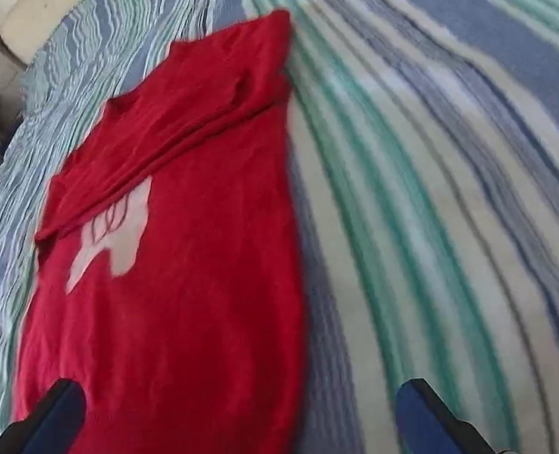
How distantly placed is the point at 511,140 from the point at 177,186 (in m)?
0.232

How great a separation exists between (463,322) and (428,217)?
5.3cm

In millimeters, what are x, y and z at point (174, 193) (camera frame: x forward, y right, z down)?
(275, -80, -26)

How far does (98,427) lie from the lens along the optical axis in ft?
0.653

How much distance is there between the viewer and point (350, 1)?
0.302 metres

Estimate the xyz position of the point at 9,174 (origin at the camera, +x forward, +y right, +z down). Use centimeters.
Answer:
(99.9, -90.3, -21.3)

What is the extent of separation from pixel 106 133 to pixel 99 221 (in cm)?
18.0

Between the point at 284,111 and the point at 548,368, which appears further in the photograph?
the point at 284,111

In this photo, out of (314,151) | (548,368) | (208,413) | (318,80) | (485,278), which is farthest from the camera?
(318,80)

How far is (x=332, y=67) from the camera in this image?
0.267 m

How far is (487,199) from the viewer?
0.154 metres

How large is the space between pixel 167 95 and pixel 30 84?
1.745 meters

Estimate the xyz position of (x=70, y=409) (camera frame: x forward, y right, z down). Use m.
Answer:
(0.087, -0.062, 0.053)

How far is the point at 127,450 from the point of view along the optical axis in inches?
7.14

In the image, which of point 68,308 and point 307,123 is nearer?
point 307,123

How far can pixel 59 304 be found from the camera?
30.0cm

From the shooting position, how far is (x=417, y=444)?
0.289 feet

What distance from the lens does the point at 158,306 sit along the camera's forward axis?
22.3 centimetres

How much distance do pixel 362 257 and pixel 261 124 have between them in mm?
141

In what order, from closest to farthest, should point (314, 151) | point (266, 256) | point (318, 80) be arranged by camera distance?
point (266, 256), point (314, 151), point (318, 80)

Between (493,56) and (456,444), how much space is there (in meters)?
0.223

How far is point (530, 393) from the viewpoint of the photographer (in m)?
0.108
